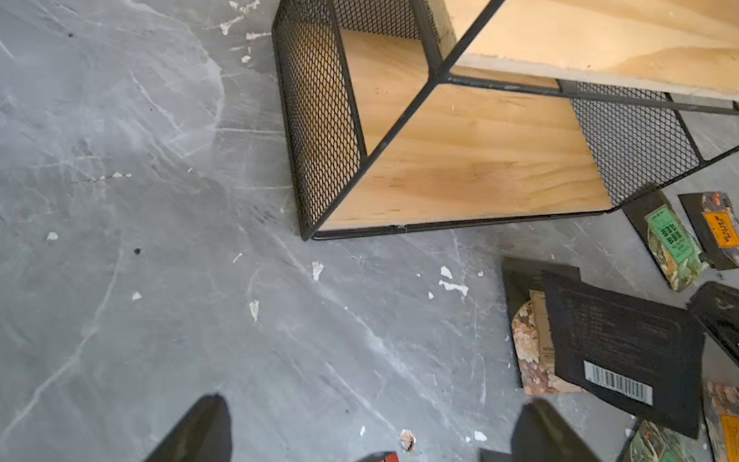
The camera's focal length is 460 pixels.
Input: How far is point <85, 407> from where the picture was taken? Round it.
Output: The z-distance from the camera to point <85, 407> is 22 centimetres.
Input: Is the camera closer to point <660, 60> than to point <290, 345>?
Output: Yes
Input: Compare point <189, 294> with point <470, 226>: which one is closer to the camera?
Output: Measured from the camera, the closer of point <189, 294> and point <470, 226> is point <189, 294>.
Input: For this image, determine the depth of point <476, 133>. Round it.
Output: The estimated depth of point <476, 133> from the camera is 37 centimetres.
